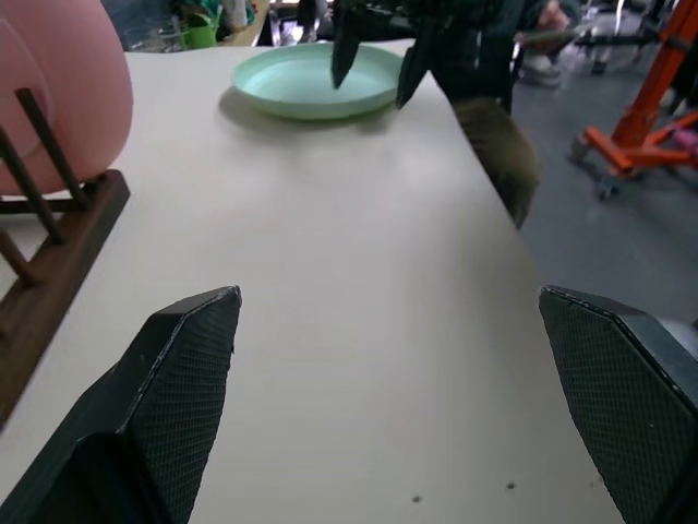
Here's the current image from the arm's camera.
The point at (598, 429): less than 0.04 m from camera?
no
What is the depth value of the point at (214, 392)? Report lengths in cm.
8.2
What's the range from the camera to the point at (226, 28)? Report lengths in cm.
120.3
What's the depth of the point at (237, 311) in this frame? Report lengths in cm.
9.8
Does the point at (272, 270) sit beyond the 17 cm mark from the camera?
yes
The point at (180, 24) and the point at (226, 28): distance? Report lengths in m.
0.132
